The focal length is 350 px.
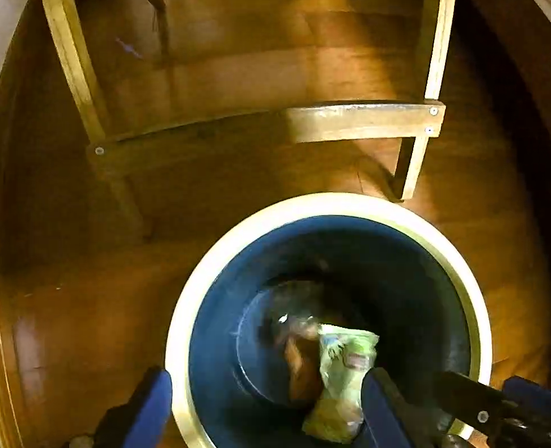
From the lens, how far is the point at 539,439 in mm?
66

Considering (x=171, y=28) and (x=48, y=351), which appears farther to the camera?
(x=171, y=28)

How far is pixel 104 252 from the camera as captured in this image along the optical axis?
1.533ft

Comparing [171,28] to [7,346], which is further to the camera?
[171,28]

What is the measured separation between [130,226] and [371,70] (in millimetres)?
494

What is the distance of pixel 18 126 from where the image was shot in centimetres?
52.2

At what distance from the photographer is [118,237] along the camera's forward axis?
18.68 inches

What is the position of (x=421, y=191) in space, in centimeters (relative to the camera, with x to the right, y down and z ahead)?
(22.8, -5.7, 51.7)

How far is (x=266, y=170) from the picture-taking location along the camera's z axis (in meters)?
0.51

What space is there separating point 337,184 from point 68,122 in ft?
1.55

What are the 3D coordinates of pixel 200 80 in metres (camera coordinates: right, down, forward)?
(-0.126, -0.254, 0.569)

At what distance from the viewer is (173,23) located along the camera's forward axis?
2.003 feet

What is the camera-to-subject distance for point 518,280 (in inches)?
19.18

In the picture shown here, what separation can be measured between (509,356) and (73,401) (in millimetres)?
703

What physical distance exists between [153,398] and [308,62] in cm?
61.6

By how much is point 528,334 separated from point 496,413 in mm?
540

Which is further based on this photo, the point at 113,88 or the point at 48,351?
the point at 113,88

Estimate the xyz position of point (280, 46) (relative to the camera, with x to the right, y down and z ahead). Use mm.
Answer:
(12, -335, 597)

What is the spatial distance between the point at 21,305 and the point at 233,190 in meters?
0.38

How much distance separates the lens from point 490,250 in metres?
0.50

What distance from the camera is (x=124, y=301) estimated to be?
0.45 m
